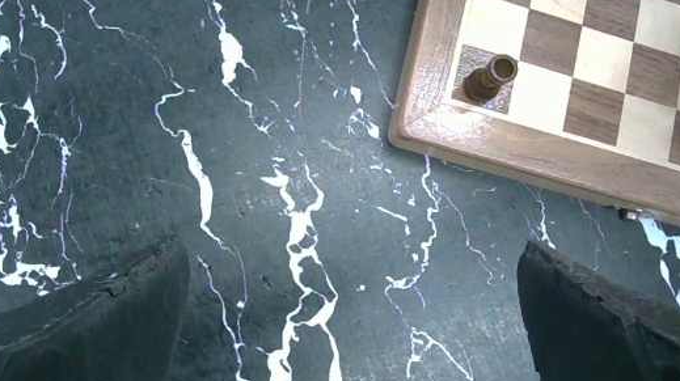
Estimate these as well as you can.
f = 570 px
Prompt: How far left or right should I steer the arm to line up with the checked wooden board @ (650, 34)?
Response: About 160 millimetres to the right.

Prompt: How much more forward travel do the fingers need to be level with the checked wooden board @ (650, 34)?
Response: The checked wooden board @ (650, 34): 175 millimetres.

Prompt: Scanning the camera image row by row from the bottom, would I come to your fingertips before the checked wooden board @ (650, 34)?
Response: Yes.

